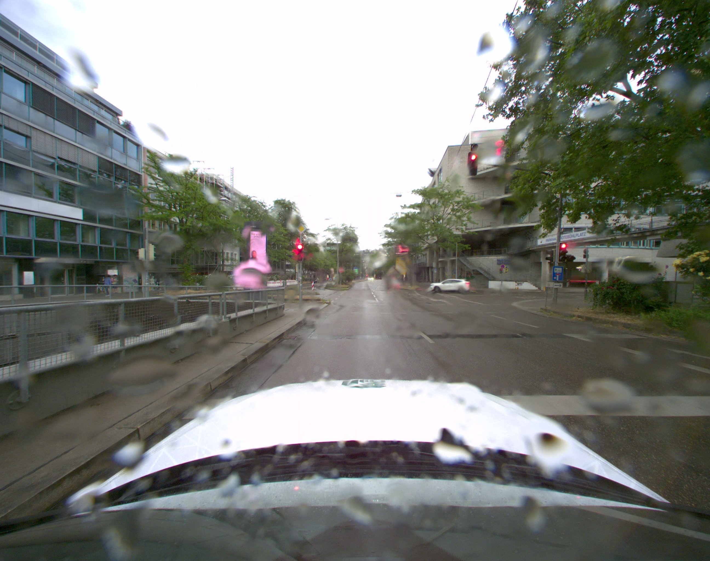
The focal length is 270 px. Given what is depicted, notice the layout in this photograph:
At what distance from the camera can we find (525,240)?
33.5m

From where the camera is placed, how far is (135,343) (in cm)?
372

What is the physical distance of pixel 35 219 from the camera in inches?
747

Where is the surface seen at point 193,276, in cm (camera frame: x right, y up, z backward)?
(-2063, 28, -3284)

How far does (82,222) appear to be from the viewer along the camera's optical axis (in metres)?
22.1

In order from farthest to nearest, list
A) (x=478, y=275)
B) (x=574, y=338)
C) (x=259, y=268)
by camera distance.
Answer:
(x=478, y=275)
(x=259, y=268)
(x=574, y=338)

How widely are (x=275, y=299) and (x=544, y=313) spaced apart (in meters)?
11.2

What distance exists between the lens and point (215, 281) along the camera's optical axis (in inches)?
1289

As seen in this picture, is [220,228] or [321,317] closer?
[321,317]

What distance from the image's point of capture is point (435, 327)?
8424mm

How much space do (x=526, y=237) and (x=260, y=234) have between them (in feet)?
124

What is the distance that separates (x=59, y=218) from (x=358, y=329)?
87.9 ft

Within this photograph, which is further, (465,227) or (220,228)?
(465,227)

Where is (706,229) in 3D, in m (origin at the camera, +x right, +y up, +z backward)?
(15.97, 2.27, -12.23)

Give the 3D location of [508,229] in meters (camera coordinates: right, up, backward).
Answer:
(22.49, 7.31, -40.14)

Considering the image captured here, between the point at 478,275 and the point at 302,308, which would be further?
the point at 478,275

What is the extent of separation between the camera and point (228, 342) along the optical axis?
6.02 m

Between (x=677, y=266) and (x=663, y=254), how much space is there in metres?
19.2

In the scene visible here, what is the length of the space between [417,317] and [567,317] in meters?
5.73

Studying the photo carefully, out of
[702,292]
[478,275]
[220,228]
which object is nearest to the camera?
[702,292]

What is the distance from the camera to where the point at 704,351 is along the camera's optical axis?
5428 mm

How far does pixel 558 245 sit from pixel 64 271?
148 ft

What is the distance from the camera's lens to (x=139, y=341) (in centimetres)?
381
